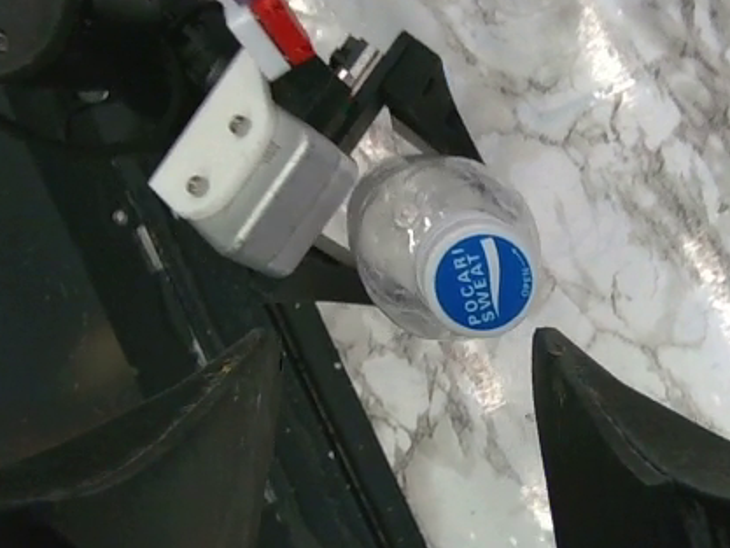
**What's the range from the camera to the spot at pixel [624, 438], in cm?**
That's 8.2 cm.

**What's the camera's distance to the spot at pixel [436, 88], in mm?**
249 mm, roughly.

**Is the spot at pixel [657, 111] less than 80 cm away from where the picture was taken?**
yes

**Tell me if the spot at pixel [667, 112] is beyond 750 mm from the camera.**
no

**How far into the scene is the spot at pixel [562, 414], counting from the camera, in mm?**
Somewhere near 109 mm.

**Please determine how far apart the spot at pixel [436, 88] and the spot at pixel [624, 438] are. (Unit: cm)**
About 18.9 cm, straight-line.

